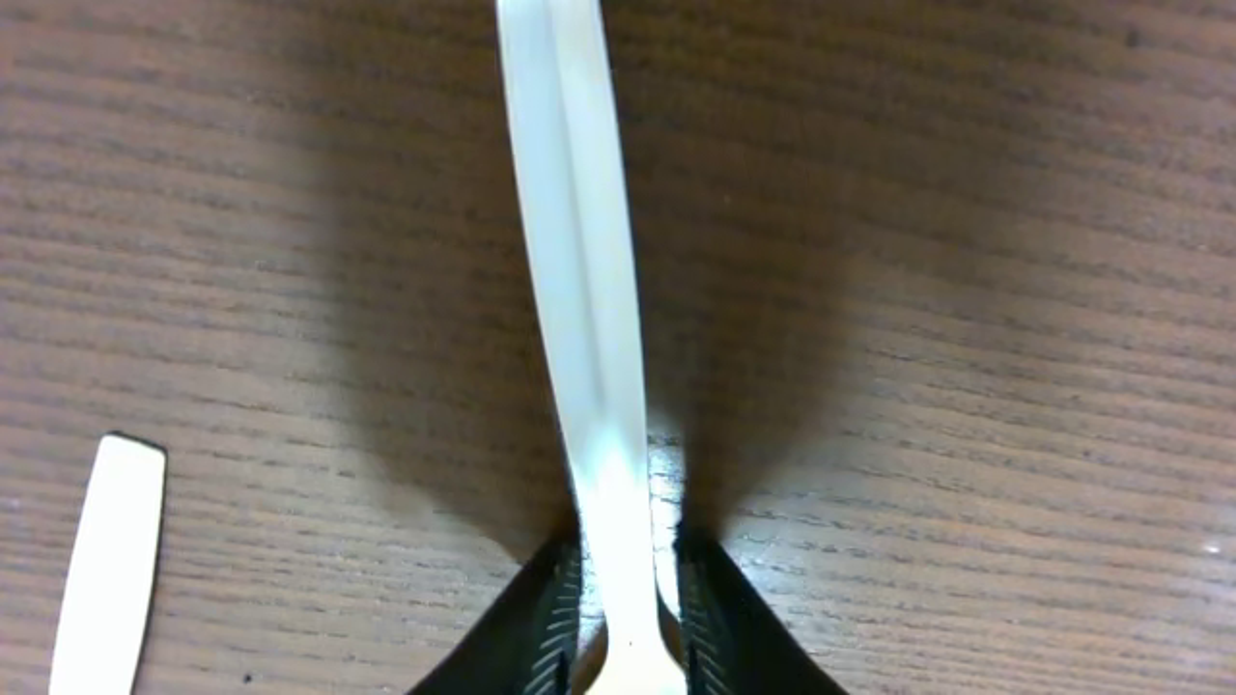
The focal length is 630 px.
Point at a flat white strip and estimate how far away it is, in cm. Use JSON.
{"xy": [107, 560], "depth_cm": 9.4}
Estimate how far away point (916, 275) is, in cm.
7.6
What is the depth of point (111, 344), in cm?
8.0
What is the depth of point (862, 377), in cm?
8.2
